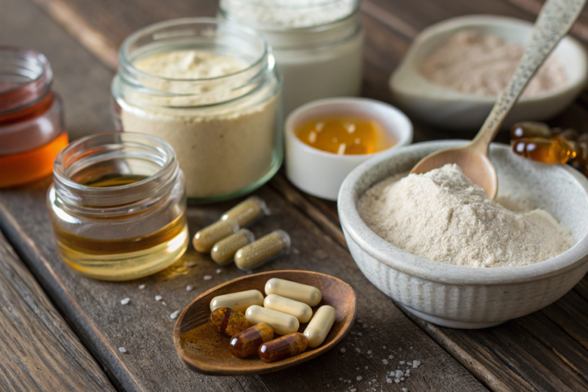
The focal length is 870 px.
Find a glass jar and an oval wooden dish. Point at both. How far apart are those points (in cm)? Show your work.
Glass jar: at (203, 104), depth ≈ 38.8 cm
Oval wooden dish: at (216, 344), depth ≈ 32.8 cm
Gap across the image ≈ 9.7 cm
Depth gap = 38.8 − 32.8 = 6.0 cm
Total distance = √(gap across the image² + depth gap²) = √(9.7² + 6.0²) = 11.4 cm
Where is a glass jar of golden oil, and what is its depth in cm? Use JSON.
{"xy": [119, 206], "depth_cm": 35.7}
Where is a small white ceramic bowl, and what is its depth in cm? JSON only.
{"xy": [329, 165], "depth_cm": 40.1}
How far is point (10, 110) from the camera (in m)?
0.406
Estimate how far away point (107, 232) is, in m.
0.359
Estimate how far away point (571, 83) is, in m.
0.444
